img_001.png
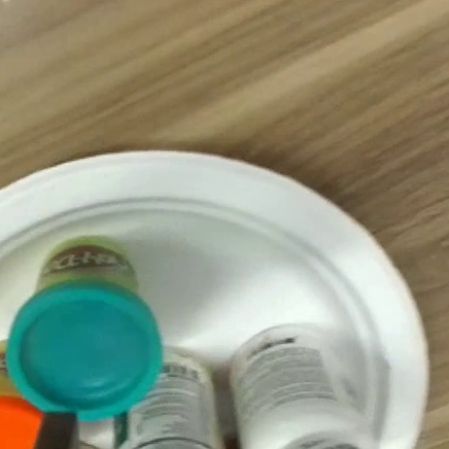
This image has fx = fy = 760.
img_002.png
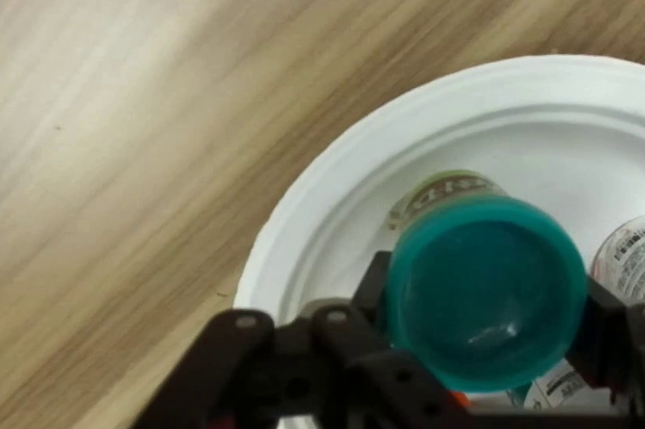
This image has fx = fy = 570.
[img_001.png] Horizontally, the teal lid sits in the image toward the left.
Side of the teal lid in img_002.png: right.
